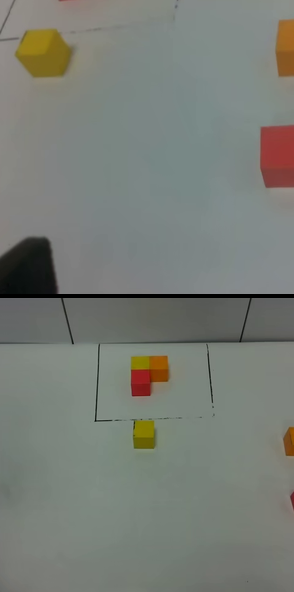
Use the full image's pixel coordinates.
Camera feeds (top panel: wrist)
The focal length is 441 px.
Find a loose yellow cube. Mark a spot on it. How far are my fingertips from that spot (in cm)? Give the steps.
Where the fingertips would meet: pixel (206, 251), depth ≈ 12.0 cm
Loose yellow cube: pixel (43, 53), depth ≈ 49.2 cm
Forward = object depth - fingertip depth = 49.2 - 12.0 = 37.2 cm
Right of the fingertips ≈ -17.3 cm
Down from the fingertips ≈ -12.7 cm
Total distance = √(forward² + right² + down²) = √(37.2² + (-17.3)² + (-12.7)²) = 42.9 cm
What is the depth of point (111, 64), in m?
0.515
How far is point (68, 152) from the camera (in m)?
0.459
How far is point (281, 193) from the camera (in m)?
0.383
